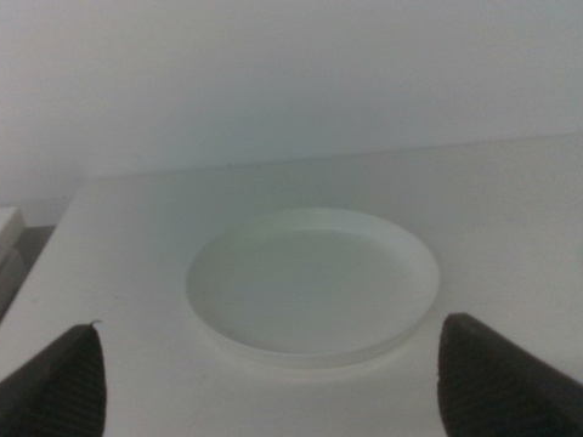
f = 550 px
Give me the range from the camera to the white bowl at <313, 285>. [cm] Leave out the unit. Answer: 41.3
Give me the range from the camera to the spot at pixel <428, 264>. [cm] Leave out the unit. Answer: 41.6
Give me the range from the camera to the spot at pixel <254, 298>. [cm] Leave out the unit. Answer: 40.5
Give me the range from the camera to the spot at pixel <480, 221>. [cm] Leave out the unit. Answer: 48.5
